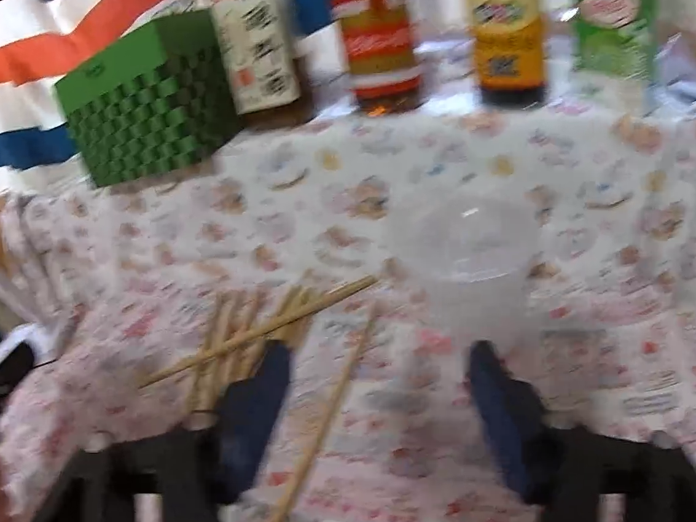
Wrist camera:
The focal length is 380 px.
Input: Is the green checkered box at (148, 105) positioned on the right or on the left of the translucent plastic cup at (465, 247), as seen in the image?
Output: Left
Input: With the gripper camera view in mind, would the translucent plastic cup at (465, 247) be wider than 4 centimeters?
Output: Yep
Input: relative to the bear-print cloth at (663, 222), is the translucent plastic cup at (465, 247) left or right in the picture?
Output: Left
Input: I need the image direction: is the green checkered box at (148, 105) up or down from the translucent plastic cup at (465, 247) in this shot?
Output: Up
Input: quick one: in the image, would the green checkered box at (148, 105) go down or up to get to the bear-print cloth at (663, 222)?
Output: Down
